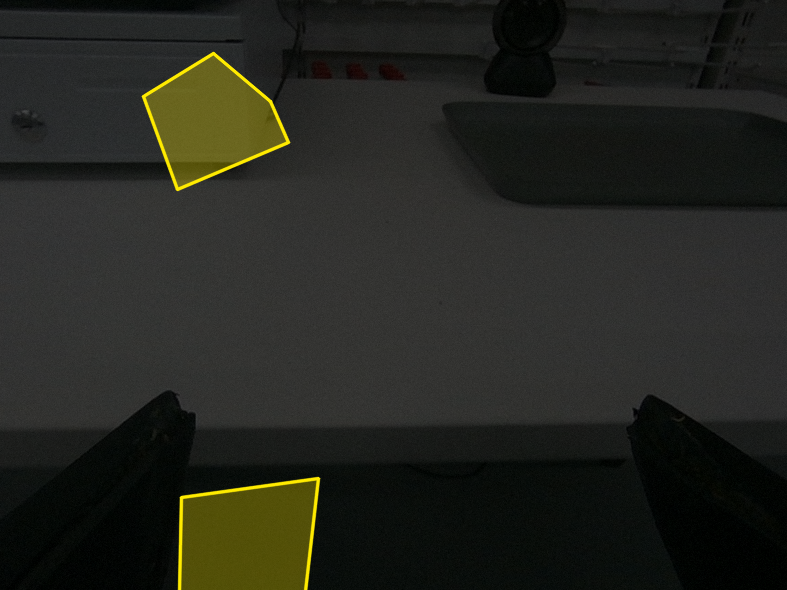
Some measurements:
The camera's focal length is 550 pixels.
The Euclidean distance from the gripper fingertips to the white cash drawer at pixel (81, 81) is 38.9 cm.
